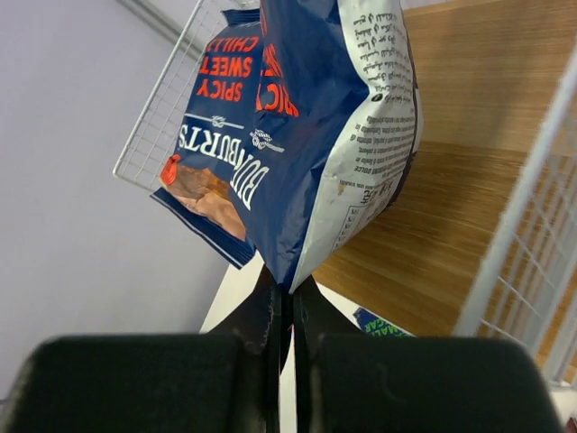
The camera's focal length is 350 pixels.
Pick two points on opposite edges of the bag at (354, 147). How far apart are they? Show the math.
Actual size ~ 5.9 cm
Edge pixels: (252, 130), (412, 157)
Size in pixels = sqrt((412 - 252)**2 + (157 - 130)**2) = 162 px
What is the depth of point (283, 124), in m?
0.122
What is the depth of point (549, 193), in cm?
14.5
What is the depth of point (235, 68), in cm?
24.1
